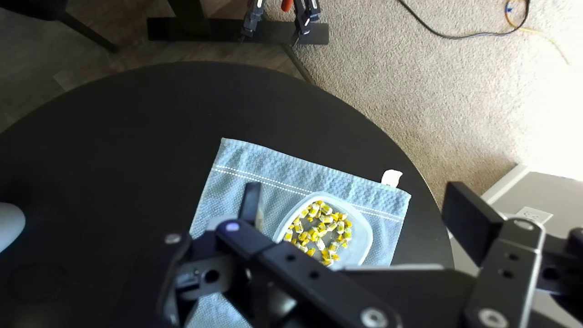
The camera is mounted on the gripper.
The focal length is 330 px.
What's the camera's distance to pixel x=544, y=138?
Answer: roughly 168.4 centimetres
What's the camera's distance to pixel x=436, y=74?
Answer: roughly 152.5 centimetres
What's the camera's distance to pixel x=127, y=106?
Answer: roughly 59.7 centimetres
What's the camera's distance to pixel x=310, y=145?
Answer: roughly 65.3 centimetres
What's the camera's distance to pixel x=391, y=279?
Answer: roughly 9.2 centimetres
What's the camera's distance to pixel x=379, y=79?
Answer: roughly 147.6 centimetres
